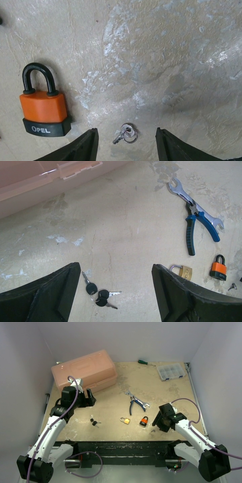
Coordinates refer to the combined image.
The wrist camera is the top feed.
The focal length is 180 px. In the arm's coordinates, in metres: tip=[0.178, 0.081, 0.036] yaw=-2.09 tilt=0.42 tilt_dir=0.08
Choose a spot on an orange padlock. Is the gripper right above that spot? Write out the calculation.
Orange padlock: pixel (43, 107)
Spot straight below the gripper: (134, 112)
Gap right in the image ≈ -0.082 m
Gap up in the image ≈ 0.007 m
Image right, in the arm's axes = (cos(yaw), sin(yaw)) = (cos(-2.09), sin(-2.09)) = (-0.496, -0.868)
Image up, in the arm's axes = (-sin(yaw), cos(yaw)) = (0.868, -0.496)
Move = gap right * image right + gap up * image up = -0.082 * (-0.496, -0.868) + 0.007 * (0.868, -0.496) = (0.047, 0.068) m
New position = tip + move = (0.178, 0.081) + (0.047, 0.068) = (0.225, 0.149) m
Distance to move = sqrt(0.047^2 + 0.068^2) = 0.083 m
Lined up (within 0.02 m)? 0.083 >= 0.02, so no
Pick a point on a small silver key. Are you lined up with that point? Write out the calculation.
Small silver key: pixel (126, 133)
Spot straight below the gripper: (134, 112)
Gap right in the image ≈ -0.009 m
Gap up in the image ≈ -0.027 m
Image right, in the arm's axes = (cos(yaw), sin(yaw)) = (cos(-2.09), sin(-2.09)) = (-0.496, -0.868)
Image up, in the arm's axes = (-sin(yaw), cos(yaw)) = (0.868, -0.496)
Move = gap right * image right + gap up * image up = -0.009 * (-0.496, -0.868) + (-0.027) * (0.868, -0.496) = (-0.019, 0.021) m
New position = tip + move = (0.178, 0.081) + (-0.019, 0.021) = (0.159, 0.102) m
Distance to move = sqrt((-0.019)^2 + 0.021^2) = 0.028 m
Lined up (within 0.02 m)? 0.028 >= 0.02, so no
